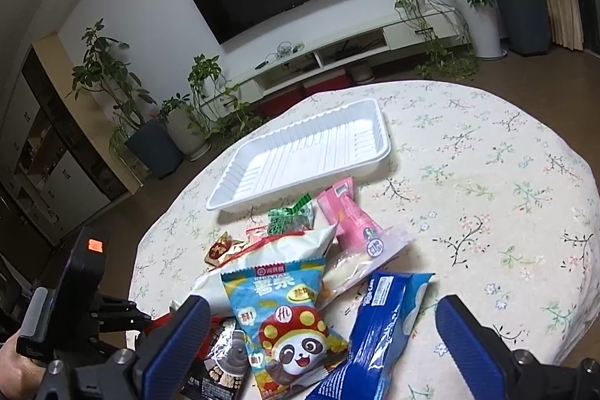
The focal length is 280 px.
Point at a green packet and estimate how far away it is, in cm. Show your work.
Position in the image: (289, 219)
Endpoints: (267, 218), (313, 211)
Size in the image = √((313 − 267)² + (218 − 211)²) = 47 px
Actual size ≈ 5.5 cm
Depth = focal length × actual size / size in the image = 280 × 5.5 / 47 = 32.8 cm
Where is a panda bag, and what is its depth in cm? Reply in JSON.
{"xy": [284, 331], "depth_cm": 17.9}
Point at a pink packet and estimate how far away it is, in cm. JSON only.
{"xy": [353, 217], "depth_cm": 26.5}
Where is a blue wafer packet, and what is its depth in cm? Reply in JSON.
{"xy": [376, 349], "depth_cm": 16.1}
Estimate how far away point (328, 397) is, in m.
0.15
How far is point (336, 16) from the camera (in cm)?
176.6
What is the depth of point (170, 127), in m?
2.08
